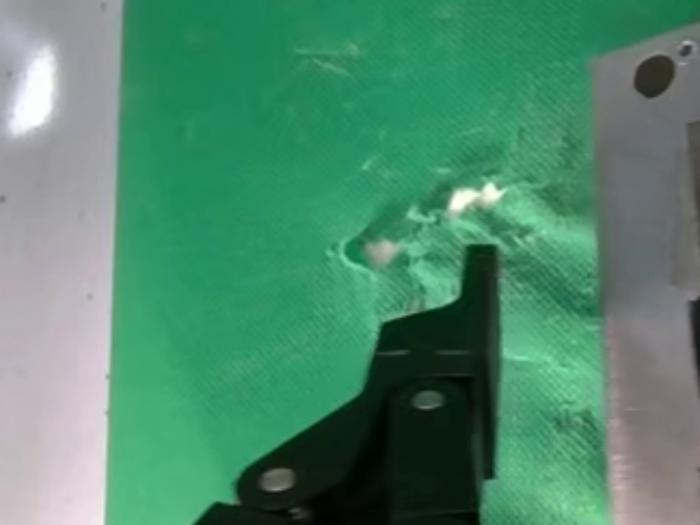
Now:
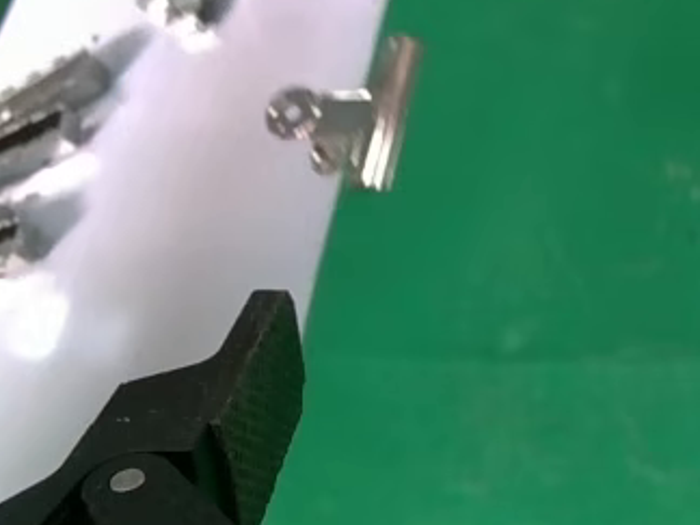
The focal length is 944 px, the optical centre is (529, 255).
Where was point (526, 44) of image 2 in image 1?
out of view
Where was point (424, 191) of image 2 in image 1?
out of view
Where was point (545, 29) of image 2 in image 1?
out of view
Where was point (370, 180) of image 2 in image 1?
out of view
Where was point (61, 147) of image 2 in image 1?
out of view
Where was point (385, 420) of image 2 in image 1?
out of view
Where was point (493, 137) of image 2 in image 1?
out of view
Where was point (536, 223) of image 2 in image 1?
out of view
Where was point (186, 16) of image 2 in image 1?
out of view
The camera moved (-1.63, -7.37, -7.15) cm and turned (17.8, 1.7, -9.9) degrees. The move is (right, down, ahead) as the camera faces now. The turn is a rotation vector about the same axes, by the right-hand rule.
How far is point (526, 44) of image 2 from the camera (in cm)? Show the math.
In image 1: out of view, so can't triangulate
Depth by eye ≈ 36.4 cm
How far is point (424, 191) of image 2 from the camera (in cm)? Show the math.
In image 1: out of view, so can't triangulate
Depth by eye ≈ 34.8 cm
